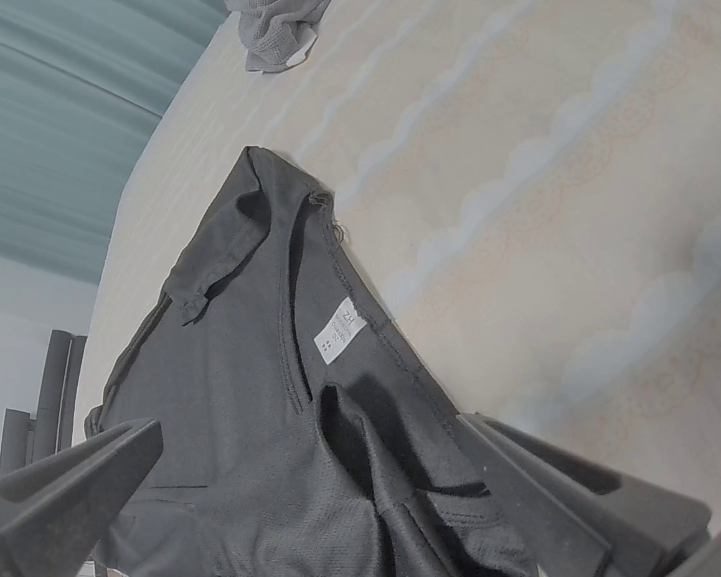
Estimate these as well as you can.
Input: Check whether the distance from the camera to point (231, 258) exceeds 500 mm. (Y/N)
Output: N
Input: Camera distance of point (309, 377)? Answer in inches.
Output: ~6.8 in
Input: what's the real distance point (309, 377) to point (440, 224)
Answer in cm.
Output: ~10.5 cm
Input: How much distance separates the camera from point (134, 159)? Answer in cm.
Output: ~142.0 cm
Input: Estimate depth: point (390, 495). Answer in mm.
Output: ~115 mm
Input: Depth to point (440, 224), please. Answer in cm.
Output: ~15.0 cm
